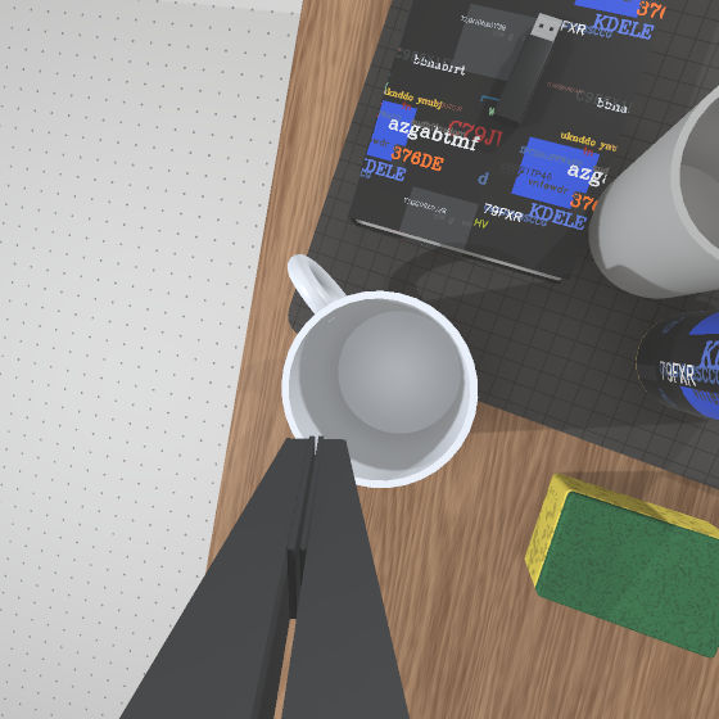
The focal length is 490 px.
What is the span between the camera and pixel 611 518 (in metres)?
0.244

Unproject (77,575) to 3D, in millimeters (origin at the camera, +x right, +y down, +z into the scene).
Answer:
(-781, 599, 1371)

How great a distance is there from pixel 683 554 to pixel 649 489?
45 mm

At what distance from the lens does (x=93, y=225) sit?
131.4 cm

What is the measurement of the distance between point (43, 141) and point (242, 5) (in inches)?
25.12

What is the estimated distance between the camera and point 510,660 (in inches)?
11.67

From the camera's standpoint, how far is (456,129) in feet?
0.864

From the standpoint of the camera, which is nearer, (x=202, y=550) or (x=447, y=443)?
(x=447, y=443)

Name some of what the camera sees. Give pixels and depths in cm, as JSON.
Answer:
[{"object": "sponge", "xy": [628, 564], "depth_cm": 24.4}, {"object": "mug", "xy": [378, 379], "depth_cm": 29.6}, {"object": "book", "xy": [485, 162], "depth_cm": 26.2}]

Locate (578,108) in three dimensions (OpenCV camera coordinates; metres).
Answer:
(0.112, -0.128, 0.253)

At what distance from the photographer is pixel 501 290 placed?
28.6 centimetres

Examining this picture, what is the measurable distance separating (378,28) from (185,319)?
43.19 inches

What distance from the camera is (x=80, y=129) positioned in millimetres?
1307

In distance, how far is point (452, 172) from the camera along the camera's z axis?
265mm

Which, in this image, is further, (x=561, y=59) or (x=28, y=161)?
(x=28, y=161)

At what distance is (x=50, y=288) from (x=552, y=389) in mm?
1438

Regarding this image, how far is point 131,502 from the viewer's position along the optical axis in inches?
52.48

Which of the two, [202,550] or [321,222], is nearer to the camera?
[321,222]
